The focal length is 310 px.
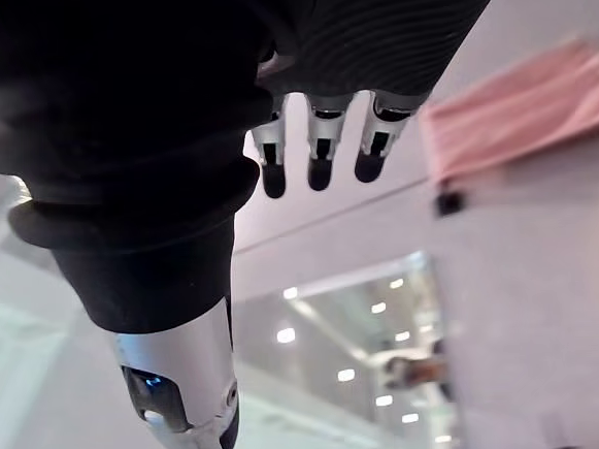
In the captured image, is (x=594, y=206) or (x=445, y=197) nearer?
(x=594, y=206)

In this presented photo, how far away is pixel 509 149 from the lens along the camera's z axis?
0.654m

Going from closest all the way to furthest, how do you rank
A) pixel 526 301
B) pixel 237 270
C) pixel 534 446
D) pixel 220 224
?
pixel 220 224 < pixel 534 446 < pixel 526 301 < pixel 237 270

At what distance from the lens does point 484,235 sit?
0.642m

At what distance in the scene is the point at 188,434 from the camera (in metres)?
0.083

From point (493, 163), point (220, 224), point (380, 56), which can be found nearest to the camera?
point (220, 224)

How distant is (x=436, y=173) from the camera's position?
2.394 feet

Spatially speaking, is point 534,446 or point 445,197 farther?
point 445,197

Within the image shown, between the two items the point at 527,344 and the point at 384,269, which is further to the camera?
the point at 384,269

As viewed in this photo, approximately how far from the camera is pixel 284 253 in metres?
0.934

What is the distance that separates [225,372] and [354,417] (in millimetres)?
611

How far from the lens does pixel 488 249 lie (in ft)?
2.047

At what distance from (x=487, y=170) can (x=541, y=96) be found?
0.208 metres

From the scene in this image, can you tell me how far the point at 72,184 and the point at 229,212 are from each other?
0.026 m

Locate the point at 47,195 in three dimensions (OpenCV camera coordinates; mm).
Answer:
(-42, -5, 52)

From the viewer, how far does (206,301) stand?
0.071 meters

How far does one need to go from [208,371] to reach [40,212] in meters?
0.053

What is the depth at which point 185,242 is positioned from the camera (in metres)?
0.062

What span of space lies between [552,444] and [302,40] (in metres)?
0.611

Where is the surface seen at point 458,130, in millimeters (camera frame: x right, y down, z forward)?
(385, -228, 757)

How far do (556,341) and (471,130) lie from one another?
47.7 centimetres

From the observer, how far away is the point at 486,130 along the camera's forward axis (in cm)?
71.0

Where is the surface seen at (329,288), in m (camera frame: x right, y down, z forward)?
(0.076, 0.161, 0.785)
